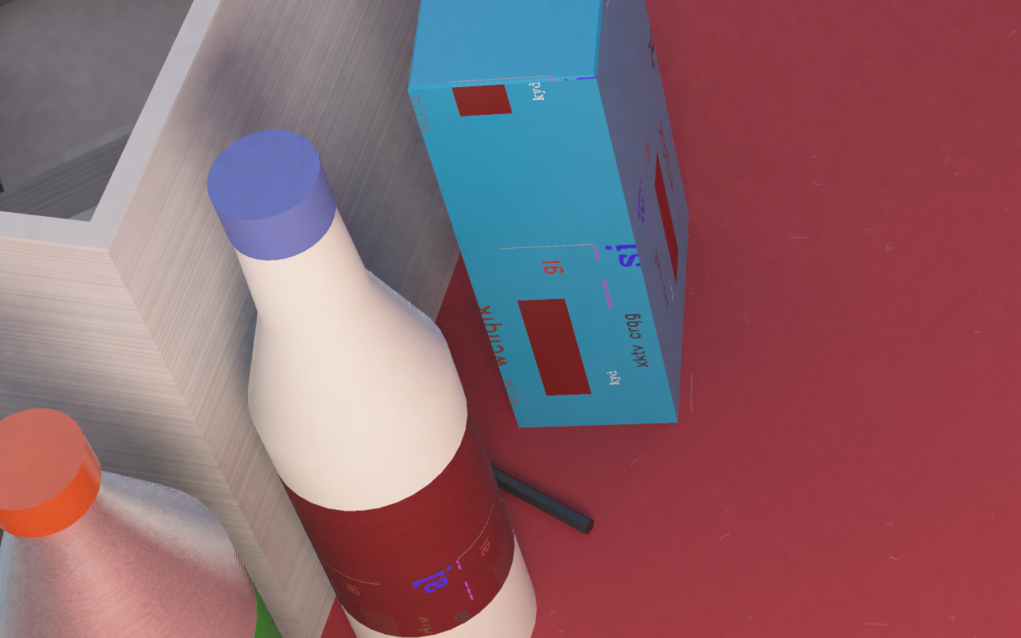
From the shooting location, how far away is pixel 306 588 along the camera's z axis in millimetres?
802

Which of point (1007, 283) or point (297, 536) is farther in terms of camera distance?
point (1007, 283)

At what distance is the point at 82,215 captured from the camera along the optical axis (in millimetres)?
941

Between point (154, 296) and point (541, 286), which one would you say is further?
point (541, 286)

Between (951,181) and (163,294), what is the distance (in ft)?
1.080

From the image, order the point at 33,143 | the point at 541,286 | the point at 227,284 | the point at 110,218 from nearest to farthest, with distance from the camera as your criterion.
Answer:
the point at 110,218 < the point at 227,284 < the point at 541,286 < the point at 33,143

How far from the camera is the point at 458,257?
90.4 centimetres

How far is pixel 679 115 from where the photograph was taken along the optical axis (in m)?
0.925

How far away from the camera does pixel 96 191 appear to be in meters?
0.818

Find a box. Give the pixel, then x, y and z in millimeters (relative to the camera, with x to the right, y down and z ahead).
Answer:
(561, 198), at (15, -36, 748)

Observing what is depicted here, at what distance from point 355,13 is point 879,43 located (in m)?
0.237

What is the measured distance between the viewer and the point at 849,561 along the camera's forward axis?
79.8 centimetres

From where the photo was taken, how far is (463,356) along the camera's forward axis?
87.6cm

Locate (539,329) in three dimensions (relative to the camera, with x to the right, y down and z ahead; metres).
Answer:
(0.010, 0.004, 0.804)

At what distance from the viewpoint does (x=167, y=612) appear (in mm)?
636

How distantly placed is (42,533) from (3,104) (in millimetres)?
292

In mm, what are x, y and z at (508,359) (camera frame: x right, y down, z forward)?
(-1, 13, 820)

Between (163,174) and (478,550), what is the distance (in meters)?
0.159
